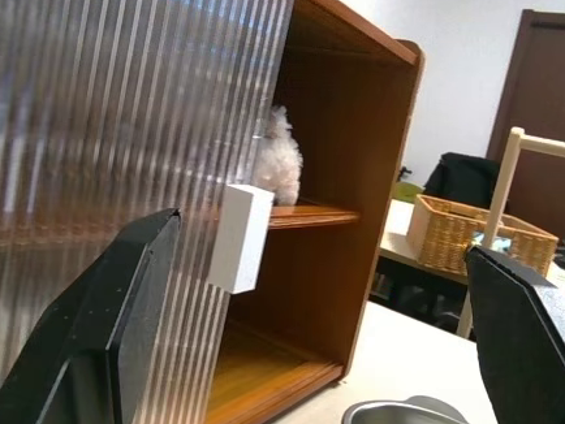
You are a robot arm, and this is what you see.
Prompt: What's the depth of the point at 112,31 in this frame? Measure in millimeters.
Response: 216

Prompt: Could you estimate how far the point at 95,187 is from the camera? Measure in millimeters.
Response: 230

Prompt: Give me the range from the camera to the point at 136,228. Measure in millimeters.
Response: 97

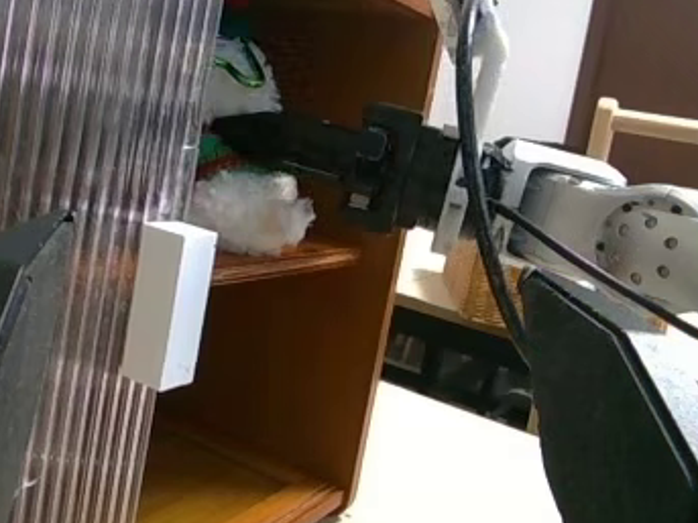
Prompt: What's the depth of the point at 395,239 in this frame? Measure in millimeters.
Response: 480

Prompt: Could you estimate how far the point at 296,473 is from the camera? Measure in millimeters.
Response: 525

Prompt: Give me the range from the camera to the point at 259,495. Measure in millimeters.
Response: 488

